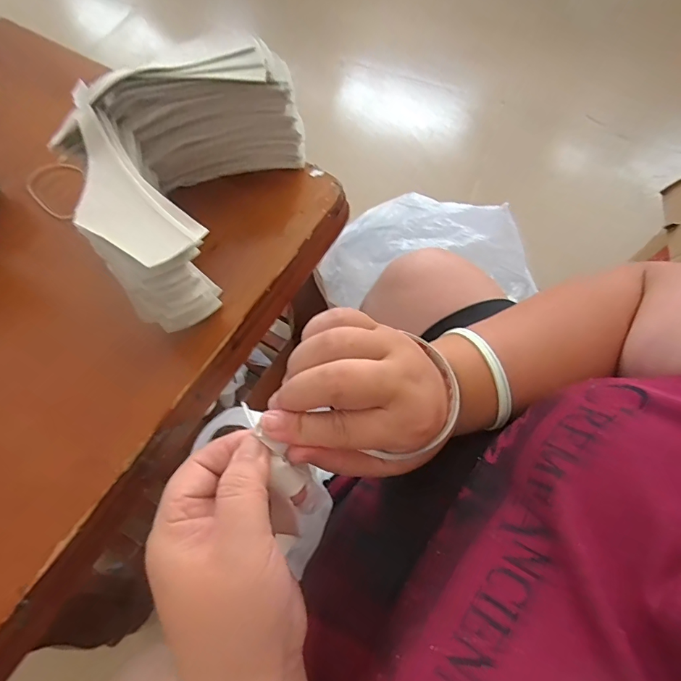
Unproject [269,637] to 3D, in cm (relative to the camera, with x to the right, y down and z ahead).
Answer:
(-3.0, 12.6, 18.1)

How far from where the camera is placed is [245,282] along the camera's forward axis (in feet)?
1.495

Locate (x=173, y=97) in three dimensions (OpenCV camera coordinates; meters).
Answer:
(-0.166, -0.241, 0.424)

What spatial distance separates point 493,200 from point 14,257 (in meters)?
1.283

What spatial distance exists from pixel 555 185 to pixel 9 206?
127.4 cm

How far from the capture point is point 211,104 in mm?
444

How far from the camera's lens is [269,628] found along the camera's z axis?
0.598ft

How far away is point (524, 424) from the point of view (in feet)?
0.825

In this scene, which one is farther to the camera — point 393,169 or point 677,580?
point 393,169

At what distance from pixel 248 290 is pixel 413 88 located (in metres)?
1.014

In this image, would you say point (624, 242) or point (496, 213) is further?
point (624, 242)

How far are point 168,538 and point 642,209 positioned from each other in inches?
56.79

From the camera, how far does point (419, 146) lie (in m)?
1.279

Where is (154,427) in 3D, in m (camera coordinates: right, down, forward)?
(-0.168, 0.079, 0.386)

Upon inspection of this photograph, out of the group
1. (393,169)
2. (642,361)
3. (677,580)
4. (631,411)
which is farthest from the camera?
(393,169)

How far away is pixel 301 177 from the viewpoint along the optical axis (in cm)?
52.8

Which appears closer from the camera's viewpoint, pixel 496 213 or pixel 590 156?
pixel 496 213

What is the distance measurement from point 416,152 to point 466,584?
1322 millimetres

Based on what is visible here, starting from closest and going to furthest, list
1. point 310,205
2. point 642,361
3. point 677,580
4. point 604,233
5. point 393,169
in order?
point 677,580, point 642,361, point 310,205, point 604,233, point 393,169

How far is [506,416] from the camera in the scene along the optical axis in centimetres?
28.2

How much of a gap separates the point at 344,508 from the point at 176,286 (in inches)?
8.82

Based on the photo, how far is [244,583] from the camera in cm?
18.0

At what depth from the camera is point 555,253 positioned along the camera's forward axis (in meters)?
1.447
